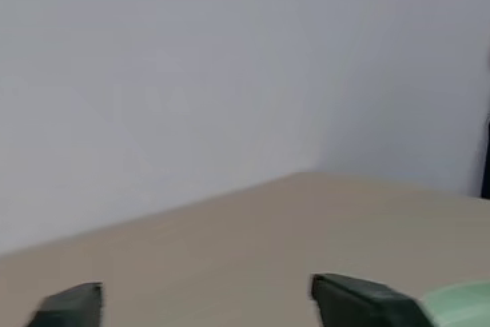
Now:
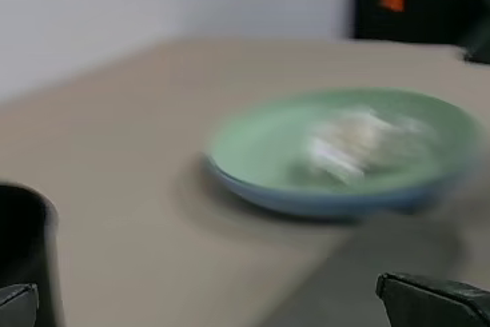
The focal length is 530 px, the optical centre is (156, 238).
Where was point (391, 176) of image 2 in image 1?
out of view
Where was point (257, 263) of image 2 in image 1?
out of view
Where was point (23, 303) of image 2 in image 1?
on the gripper
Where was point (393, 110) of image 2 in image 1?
out of view
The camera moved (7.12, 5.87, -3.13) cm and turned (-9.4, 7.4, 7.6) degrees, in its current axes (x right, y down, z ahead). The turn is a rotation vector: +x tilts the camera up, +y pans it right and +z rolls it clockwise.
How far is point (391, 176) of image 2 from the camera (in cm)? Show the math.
In image 1: out of view, so can't triangulate
Depth by eye ≈ 36.4 cm
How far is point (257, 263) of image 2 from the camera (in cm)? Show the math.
In image 1: out of view, so can't triangulate
Depth by eye ≈ 30.8 cm
